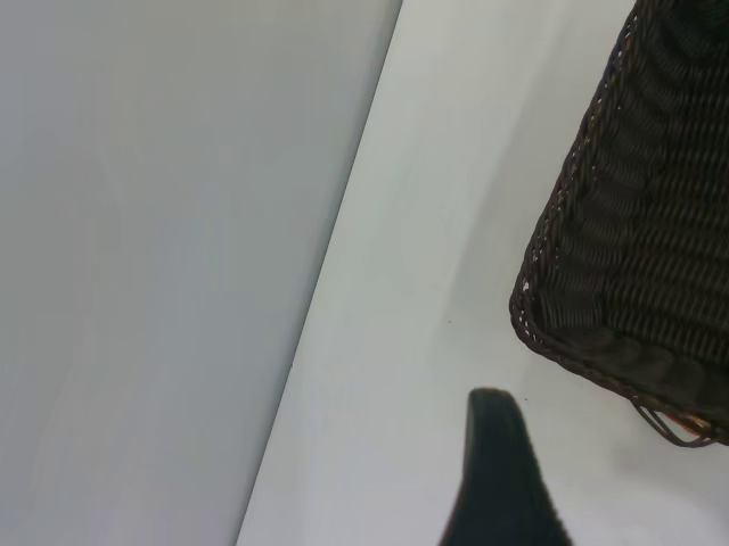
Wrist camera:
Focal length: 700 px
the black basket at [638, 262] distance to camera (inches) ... 20.6
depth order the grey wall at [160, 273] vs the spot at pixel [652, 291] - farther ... grey wall at [160, 273]
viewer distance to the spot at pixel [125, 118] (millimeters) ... 566
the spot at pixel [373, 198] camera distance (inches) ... 28.1
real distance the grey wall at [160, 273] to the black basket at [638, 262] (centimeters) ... 40.6
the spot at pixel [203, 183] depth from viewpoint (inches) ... 25.0
